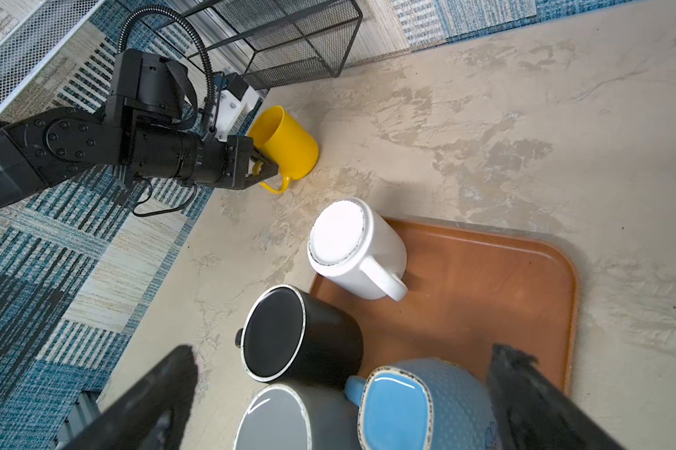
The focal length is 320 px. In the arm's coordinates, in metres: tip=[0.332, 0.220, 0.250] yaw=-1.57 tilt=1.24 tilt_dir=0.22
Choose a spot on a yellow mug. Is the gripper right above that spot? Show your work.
Yellow mug: pixel (286, 143)
Going straight down, the gripper lands at: (510, 433)
Gap right in the image ~ -0.195 m
Gap up in the image ~ 0.347 m
Image right, in the arm's axes = (cos(yaw), sin(yaw)) = (cos(-1.57), sin(-1.57)) = (0.001, -1.000)
Image up, in the arm's axes = (-sin(yaw), cos(yaw)) = (1.000, 0.001)
Move = gap right * image right + gap up * image up = -0.195 * (0.001, -1.000) + 0.347 * (1.000, 0.001) = (0.347, 0.195) m
Target = tip + move = (0.332, 0.220) + (0.347, 0.195) = (0.679, 0.415) m
Length of the move = sqrt(0.347**2 + 0.195**2) = 0.398 m
Lined up (within 0.02 m)? 0.398 >= 0.02, so no
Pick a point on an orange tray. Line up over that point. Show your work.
Orange tray: pixel (484, 279)
Going straight down, the gripper lands at: (510, 433)
Gap right in the image ~ 0.014 m, ignoring height (the point only appears left of the landing spot because of the viewpoint)
Gap up in the image ~ 0.109 m
Image right, in the arm's axes = (cos(yaw), sin(yaw)) = (cos(-1.57), sin(-1.57)) = (0.001, -1.000)
Image up, in the arm's axes = (-sin(yaw), cos(yaw)) = (1.000, 0.001)
Move = gap right * image right + gap up * image up = 0.014 * (0.001, -1.000) + 0.109 * (1.000, 0.001) = (0.109, -0.014) m
Target = tip + move = (0.332, 0.220) + (0.109, -0.014) = (0.441, 0.206) m
Length of the move = sqrt(0.109**2 + (-0.014)**2) = 0.110 m
Lined up already (within 0.02 m)? 0.110 >= 0.02, so no
